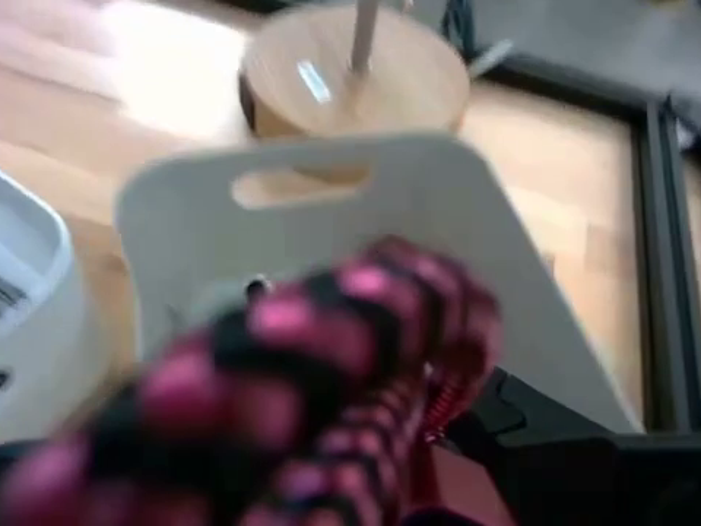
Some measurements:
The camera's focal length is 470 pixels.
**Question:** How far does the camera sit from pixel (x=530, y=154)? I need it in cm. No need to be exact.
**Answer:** ~31 centimeters

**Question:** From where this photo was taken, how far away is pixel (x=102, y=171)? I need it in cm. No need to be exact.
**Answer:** ~27 centimeters

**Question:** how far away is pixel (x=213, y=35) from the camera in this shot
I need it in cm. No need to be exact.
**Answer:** ~34 centimeters

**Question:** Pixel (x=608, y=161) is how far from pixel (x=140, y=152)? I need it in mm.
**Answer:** ~298 millimeters

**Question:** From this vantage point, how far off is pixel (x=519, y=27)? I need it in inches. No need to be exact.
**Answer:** ~81 inches

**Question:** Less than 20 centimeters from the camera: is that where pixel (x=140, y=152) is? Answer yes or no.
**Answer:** No

